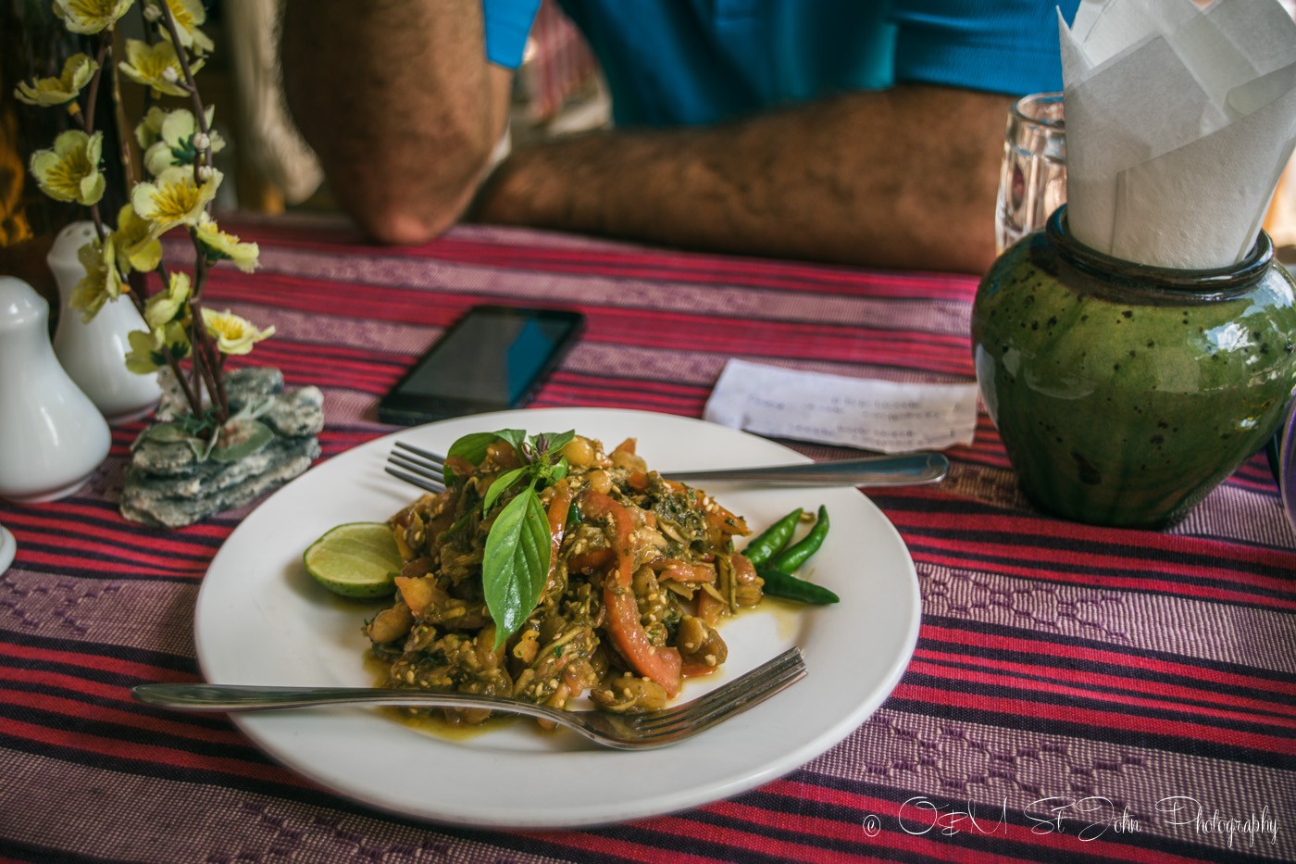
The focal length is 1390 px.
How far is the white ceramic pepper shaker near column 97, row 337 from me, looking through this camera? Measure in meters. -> It's about 0.56 m away.
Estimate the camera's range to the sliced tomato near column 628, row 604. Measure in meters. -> I'd say 0.43 m.
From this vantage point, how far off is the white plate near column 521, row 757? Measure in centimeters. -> Somewhere near 39 cm.
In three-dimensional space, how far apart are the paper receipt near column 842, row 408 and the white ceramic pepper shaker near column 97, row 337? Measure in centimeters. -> I get 31 cm.
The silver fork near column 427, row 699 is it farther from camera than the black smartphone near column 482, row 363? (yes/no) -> no
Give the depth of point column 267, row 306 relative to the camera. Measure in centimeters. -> Close to 70 cm.
